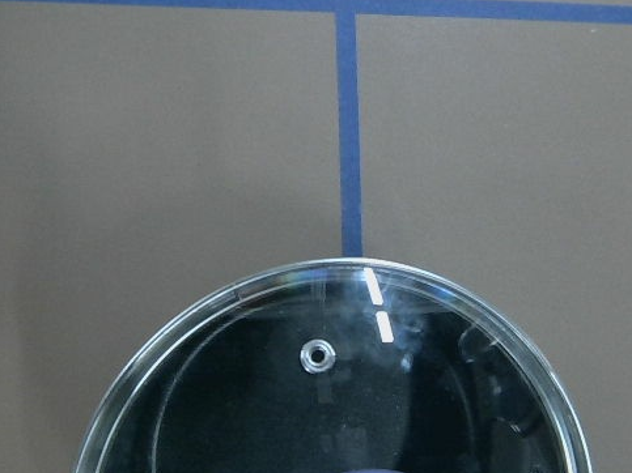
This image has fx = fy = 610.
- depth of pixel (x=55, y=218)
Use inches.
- 11.0 in
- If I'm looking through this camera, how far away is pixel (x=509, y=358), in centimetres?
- 21.5 cm
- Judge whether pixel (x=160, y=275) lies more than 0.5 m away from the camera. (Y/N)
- N
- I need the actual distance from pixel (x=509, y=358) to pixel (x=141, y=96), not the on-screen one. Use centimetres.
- 19.9 cm
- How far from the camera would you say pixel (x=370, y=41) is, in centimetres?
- 30.0 cm
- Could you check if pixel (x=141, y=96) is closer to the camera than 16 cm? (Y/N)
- N
